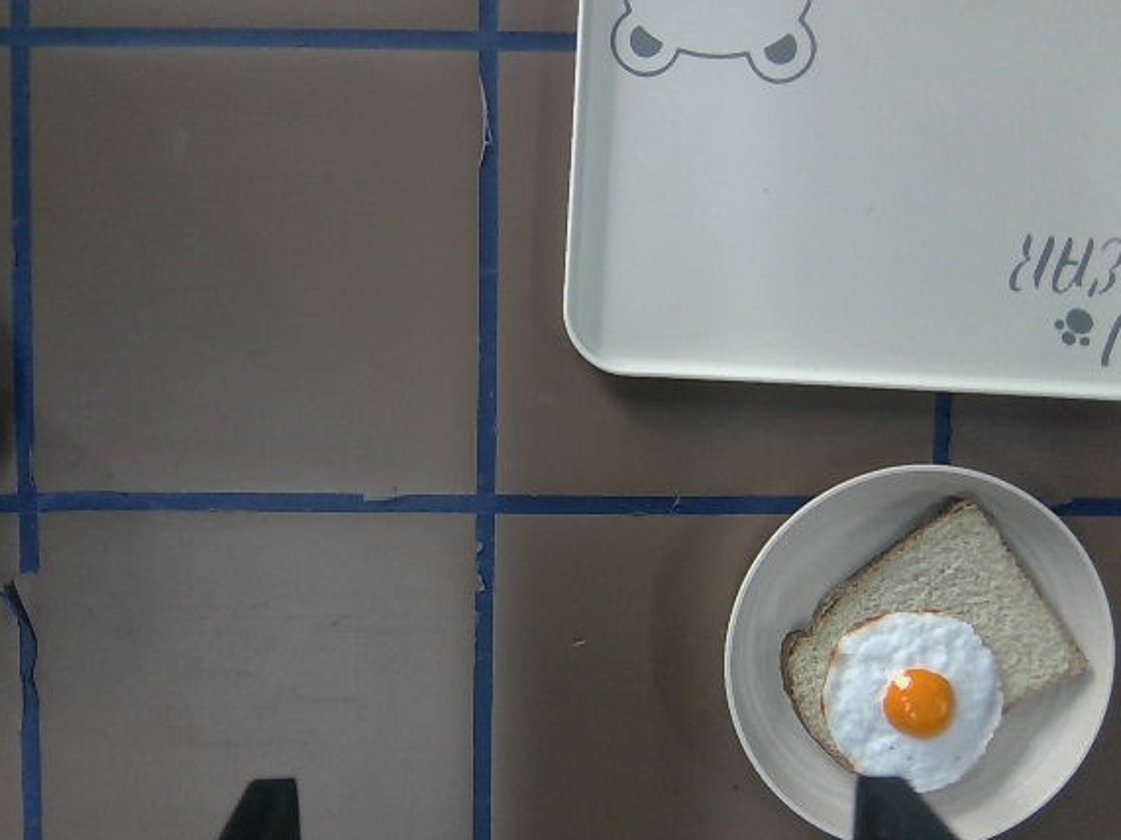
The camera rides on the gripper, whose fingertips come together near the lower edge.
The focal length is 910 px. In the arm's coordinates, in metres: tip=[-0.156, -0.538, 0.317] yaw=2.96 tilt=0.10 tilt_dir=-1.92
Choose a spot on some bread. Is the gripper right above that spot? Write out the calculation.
Bread: pixel (953, 568)
Going straight down, the gripper lands at: (517, 577)
Gap right in the image ≈ 0.221 m
Gap up in the image ≈ 0.003 m
Image right, in the arm's axes = (cos(yaw), sin(yaw)) = (cos(2.96), sin(2.96)) = (-0.984, 0.181)
Image up, in the arm's axes = (-sin(yaw), cos(yaw)) = (-0.181, -0.984)
Move = gap right × image right + gap up × image up = 0.221 × (-0.984, 0.181) + 0.003 × (-0.181, -0.984) = (-0.218, 0.037) m
Goal = tip + move = (-0.156, -0.538) + (-0.218, 0.037) = (-0.374, -0.501) m
Length of the move = √((-0.218)² + 0.037²) = 0.221 m
Lined up (within 0.02 m)? 0.221 ≥ 0.02, so no
